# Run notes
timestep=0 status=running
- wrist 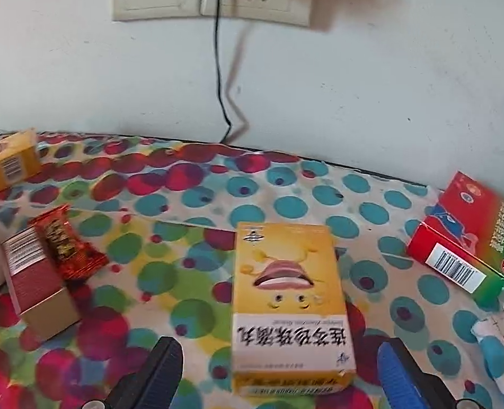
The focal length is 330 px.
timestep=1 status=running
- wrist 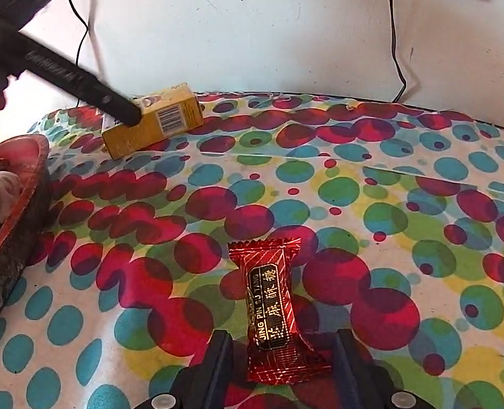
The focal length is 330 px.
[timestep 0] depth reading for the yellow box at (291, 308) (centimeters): 13.5
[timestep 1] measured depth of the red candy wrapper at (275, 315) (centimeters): 11.6
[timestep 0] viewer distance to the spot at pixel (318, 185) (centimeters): 25.7
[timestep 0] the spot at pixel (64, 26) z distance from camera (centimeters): 25.0
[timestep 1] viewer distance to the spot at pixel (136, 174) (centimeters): 24.3
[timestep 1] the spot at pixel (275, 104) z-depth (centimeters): 29.1
